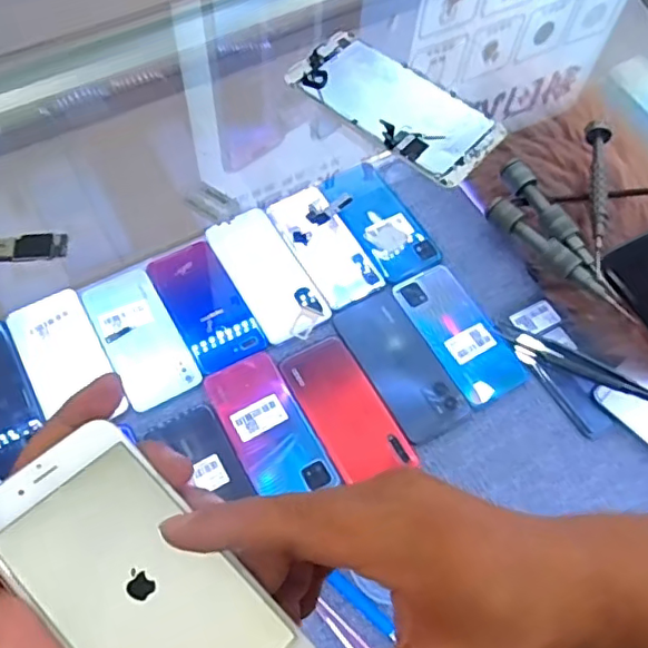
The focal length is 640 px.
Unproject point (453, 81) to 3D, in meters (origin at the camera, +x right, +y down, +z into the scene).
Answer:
(0.436, -0.814, 2.142)

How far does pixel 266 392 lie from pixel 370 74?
317 mm

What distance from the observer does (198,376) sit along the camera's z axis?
0.641m

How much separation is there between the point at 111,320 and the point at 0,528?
440 millimetres

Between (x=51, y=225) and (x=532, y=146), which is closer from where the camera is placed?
(x=532, y=146)

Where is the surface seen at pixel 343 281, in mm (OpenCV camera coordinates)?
(21, -47, 698)

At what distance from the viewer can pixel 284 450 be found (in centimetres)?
61.1

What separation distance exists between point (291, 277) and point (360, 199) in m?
0.132

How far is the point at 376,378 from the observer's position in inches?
25.61

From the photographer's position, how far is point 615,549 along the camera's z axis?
0.265 metres

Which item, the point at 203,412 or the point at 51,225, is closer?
the point at 203,412

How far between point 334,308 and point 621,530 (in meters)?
0.443

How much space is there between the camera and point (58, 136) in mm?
782

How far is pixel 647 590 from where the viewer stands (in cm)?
25.2

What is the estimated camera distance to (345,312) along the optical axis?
2.247 feet

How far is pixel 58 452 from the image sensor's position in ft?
0.849

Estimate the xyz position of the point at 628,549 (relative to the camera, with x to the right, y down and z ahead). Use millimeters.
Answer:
(127, 94, 266)

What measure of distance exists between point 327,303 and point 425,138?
0.275 metres

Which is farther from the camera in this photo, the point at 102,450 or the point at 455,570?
the point at 102,450

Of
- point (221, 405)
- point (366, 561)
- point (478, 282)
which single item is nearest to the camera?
point (366, 561)

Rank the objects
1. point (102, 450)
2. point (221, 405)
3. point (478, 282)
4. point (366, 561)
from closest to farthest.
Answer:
point (366, 561), point (102, 450), point (221, 405), point (478, 282)

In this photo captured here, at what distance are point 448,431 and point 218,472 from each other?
0.744 ft

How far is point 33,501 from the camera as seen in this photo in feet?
0.814
